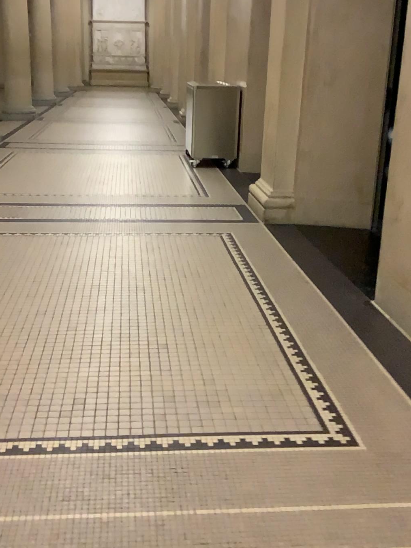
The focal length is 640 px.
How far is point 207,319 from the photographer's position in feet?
10.9

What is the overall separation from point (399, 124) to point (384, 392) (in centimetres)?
139

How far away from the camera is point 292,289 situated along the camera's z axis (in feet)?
12.5

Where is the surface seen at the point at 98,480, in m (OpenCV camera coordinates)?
(-0.34, 0.65, 2.08)

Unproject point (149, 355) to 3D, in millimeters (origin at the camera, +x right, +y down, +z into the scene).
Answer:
(-251, 368, 2920)

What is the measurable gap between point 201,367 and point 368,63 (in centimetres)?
319

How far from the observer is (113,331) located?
3.15 m

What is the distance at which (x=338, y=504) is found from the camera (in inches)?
79.6

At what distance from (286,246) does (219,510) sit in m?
2.88

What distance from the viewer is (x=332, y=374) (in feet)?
9.26

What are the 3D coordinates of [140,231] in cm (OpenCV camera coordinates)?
(-50, -33, 489)

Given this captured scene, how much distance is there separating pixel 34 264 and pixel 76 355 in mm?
1339

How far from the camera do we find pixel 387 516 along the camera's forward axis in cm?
198

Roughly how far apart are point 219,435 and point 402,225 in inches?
62.0

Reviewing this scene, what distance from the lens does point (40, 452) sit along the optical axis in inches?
86.4

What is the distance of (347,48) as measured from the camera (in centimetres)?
489

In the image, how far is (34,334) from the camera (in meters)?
3.08
